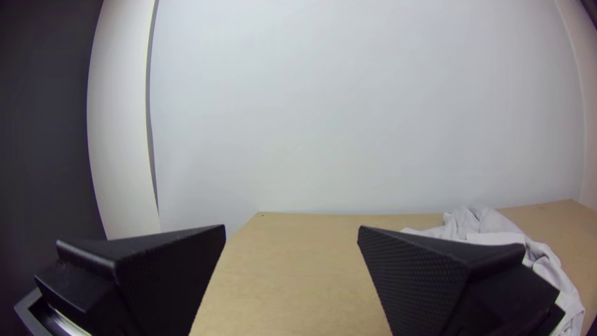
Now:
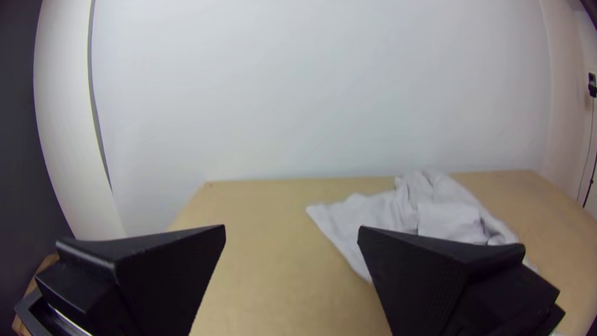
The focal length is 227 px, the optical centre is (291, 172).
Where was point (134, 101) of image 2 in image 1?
[191, 127]
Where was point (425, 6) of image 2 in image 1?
[463, 41]
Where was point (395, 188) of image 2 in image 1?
[444, 223]
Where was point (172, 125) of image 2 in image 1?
[228, 154]
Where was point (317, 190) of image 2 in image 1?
[368, 225]
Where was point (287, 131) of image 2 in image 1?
[341, 167]
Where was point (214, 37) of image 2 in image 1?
[273, 72]
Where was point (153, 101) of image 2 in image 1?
[210, 129]
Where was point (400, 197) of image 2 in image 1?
[449, 230]
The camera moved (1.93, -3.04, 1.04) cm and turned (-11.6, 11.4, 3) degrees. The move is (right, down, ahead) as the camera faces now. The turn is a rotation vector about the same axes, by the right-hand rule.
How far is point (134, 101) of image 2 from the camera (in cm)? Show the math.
In image 1: (191, 127)
Lens distortion: too large to triangulate
Depth by eye ≈ 49.0 cm
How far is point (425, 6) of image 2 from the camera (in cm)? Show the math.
In image 1: (463, 41)
Lens distortion: too large to triangulate
Depth by eye ≈ 39.8 cm
